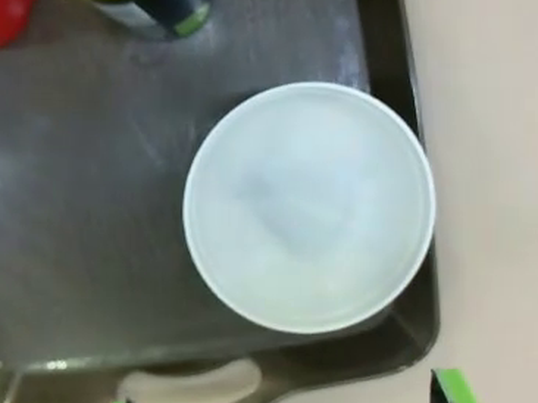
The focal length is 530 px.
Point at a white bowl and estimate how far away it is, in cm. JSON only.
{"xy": [309, 199], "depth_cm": 27.0}
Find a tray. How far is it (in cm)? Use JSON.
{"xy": [47, 147], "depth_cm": 27.4}
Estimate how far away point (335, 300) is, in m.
0.253
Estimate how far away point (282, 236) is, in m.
0.273
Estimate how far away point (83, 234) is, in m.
0.282
